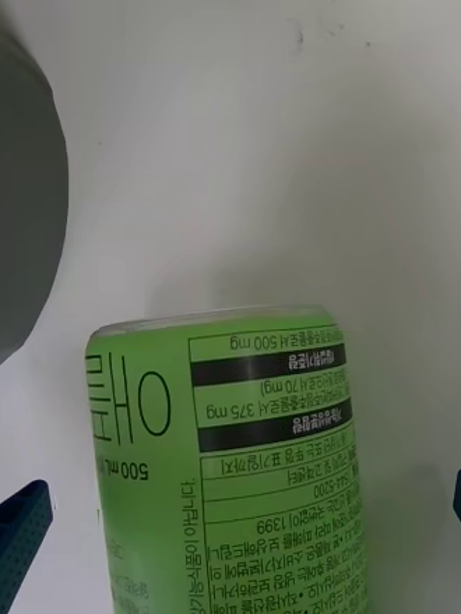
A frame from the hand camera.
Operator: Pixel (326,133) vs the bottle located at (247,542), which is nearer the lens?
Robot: bottle located at (247,542)
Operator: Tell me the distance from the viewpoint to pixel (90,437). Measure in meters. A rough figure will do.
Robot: 0.20
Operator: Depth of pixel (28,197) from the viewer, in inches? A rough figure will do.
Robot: 7
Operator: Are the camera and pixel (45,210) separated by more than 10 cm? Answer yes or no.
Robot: Yes.
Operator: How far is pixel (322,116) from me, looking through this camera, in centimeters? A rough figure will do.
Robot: 16
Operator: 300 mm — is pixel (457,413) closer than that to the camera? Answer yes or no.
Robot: Yes.
